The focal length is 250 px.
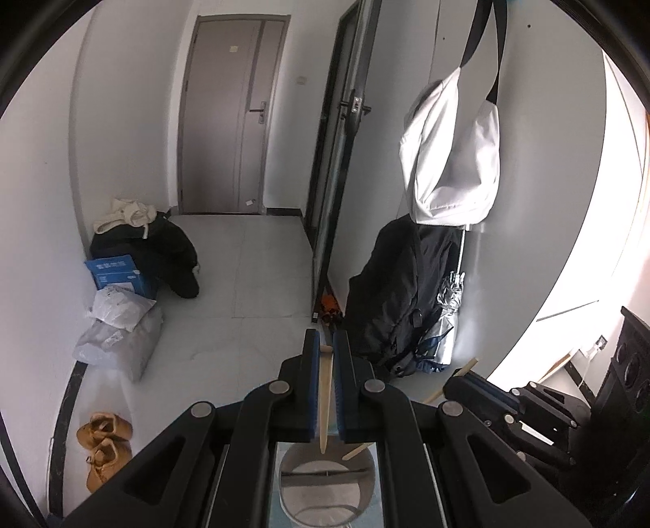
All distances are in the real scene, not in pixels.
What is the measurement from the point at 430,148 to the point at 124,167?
1591 millimetres

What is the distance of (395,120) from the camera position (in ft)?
2.248

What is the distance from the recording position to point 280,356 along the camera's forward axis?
40.36 inches

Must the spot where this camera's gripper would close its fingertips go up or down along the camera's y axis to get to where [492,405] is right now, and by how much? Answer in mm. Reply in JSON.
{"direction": "down", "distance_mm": 38}

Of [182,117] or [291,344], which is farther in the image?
[182,117]

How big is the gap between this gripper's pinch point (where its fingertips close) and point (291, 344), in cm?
100.9

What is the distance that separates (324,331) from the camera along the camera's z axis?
117.8cm

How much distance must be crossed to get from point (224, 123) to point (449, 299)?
219.1 centimetres

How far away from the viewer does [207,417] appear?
0.197 ft

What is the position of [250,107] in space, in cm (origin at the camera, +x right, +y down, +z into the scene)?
(-63.3, -145.1, 171.2)

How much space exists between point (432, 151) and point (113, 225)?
49.15 inches

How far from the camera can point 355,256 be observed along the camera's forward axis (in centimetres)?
103.9

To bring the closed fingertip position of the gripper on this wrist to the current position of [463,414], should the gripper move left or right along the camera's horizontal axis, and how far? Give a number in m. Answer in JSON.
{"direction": "right", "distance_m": 0.043}

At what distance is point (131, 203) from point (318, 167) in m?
1.445

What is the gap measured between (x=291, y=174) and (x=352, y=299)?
1.797 meters

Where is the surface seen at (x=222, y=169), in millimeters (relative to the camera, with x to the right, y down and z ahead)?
(-922, -975, 1991)

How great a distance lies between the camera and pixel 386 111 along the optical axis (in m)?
0.714

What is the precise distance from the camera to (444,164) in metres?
0.361

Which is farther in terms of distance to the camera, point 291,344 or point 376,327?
point 291,344

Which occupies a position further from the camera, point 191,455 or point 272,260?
point 272,260

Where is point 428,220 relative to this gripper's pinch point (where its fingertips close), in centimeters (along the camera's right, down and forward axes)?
(17.6, -13.0, 25.9)

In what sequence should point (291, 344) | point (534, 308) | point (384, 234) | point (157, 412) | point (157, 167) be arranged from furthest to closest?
point (157, 167), point (291, 344), point (157, 412), point (384, 234), point (534, 308)

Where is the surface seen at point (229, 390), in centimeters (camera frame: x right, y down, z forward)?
(-35.8, 42.9, 83.5)

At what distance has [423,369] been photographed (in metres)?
0.508

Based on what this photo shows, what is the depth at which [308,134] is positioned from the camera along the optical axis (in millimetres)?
1960

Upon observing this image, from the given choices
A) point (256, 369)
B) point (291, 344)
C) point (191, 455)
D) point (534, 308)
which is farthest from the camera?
point (291, 344)

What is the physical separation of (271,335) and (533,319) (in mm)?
1023
